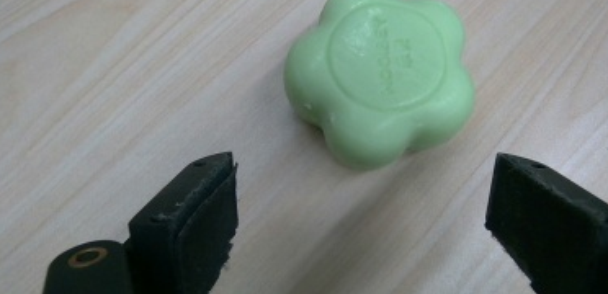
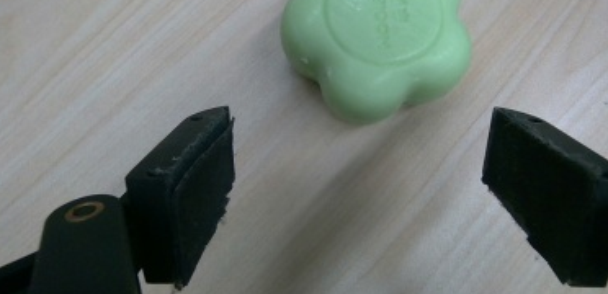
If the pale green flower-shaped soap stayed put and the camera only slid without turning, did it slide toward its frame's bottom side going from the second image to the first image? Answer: no
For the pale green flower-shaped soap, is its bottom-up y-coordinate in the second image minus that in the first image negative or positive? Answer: positive
